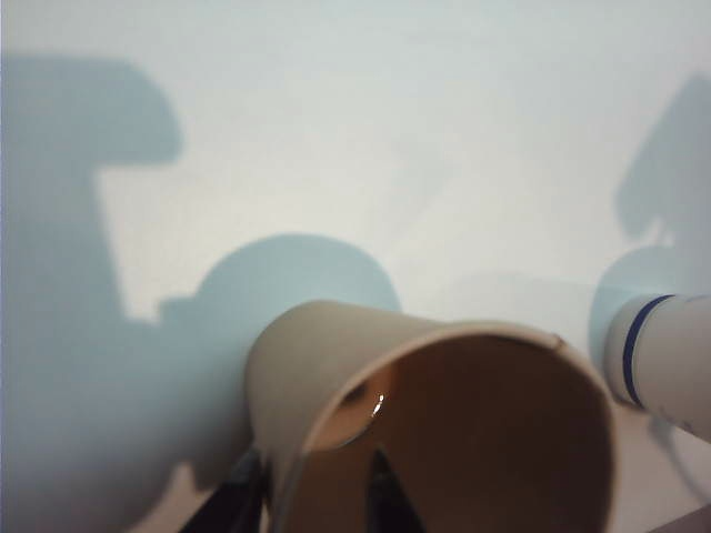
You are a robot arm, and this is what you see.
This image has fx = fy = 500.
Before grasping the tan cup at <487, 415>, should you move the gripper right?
Yes.
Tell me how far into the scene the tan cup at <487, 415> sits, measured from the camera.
145mm.
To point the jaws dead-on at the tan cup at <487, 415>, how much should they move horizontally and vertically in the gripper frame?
Right: 44mm, then down: 28mm.
